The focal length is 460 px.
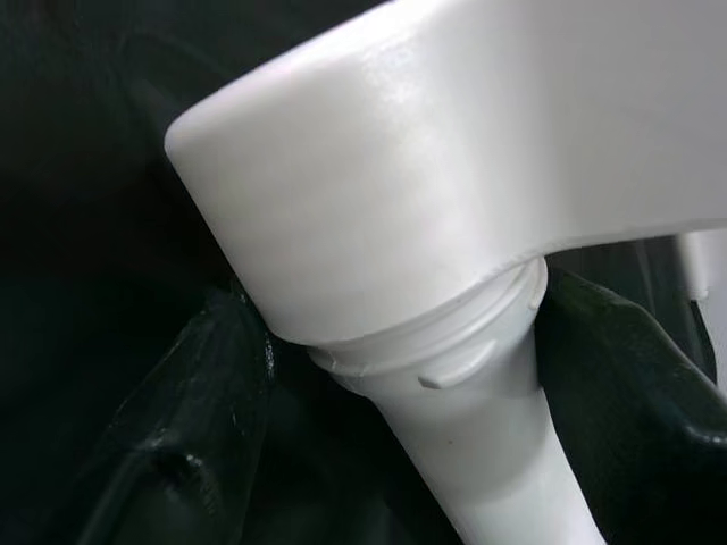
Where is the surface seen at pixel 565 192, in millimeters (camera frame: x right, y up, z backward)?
(27, 11, -61)

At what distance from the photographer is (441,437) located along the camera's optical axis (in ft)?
0.275

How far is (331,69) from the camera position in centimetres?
5.3

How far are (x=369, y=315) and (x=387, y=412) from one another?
1.12 inches

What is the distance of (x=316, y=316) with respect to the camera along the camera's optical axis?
6.8 centimetres

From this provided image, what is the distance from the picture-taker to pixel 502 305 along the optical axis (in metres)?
0.068

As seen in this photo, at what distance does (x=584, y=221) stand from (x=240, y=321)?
0.052 metres

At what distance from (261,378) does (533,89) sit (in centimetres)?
5.9

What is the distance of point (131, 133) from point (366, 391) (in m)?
0.064

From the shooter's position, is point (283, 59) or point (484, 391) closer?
point (283, 59)

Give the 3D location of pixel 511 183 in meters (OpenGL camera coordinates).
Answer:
(0.020, 0.012, -0.062)

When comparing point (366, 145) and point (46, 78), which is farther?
point (46, 78)

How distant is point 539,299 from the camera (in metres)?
0.076

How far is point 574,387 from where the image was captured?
72mm

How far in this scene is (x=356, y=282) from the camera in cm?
6.2

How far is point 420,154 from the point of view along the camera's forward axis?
2.25 inches

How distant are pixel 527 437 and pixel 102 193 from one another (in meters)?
0.091

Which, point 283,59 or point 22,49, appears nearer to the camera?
point 283,59

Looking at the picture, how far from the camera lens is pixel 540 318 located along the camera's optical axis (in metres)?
0.081

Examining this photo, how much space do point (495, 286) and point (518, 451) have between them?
39 millimetres

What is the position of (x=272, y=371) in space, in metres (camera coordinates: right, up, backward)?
(-0.017, -0.018, -0.082)
